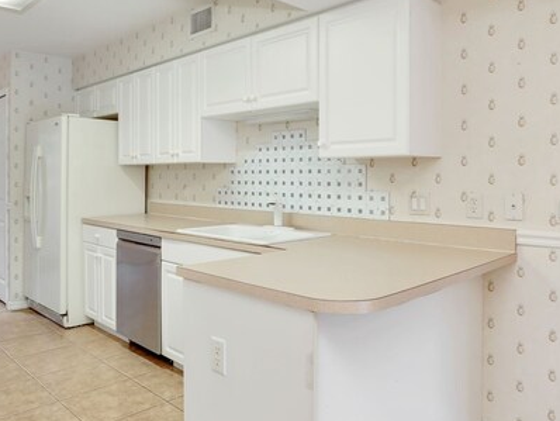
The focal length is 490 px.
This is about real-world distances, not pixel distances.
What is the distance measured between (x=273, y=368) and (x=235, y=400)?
9.3 inches

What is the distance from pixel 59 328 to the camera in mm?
3928

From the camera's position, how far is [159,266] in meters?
3.15

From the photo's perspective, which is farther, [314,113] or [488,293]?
[314,113]

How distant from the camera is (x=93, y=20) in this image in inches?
140

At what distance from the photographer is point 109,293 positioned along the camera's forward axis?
366cm

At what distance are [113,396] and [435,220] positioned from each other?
79.3 inches

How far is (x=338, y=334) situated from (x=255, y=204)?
1.97 metres

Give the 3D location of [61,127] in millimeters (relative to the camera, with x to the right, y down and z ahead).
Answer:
(-1810, -683, 3803)

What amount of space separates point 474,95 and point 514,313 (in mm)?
1046

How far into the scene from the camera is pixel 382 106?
243 cm

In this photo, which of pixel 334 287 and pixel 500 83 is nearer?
pixel 334 287

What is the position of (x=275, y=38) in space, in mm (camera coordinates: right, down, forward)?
(-32, -1027, 2853)

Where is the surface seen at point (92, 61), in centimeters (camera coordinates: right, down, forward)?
(-182, -144, 444)

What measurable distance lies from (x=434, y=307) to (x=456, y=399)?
0.50 m

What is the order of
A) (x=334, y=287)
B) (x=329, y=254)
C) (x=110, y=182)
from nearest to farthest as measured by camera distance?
(x=334, y=287), (x=329, y=254), (x=110, y=182)

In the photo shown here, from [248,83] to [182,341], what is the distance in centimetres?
163

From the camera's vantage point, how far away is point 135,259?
3348mm

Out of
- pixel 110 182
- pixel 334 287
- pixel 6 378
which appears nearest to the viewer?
pixel 334 287

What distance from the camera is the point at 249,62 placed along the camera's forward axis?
2.99 m

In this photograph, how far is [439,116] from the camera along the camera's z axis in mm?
2573

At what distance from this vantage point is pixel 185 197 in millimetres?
4008

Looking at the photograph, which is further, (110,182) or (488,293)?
(110,182)
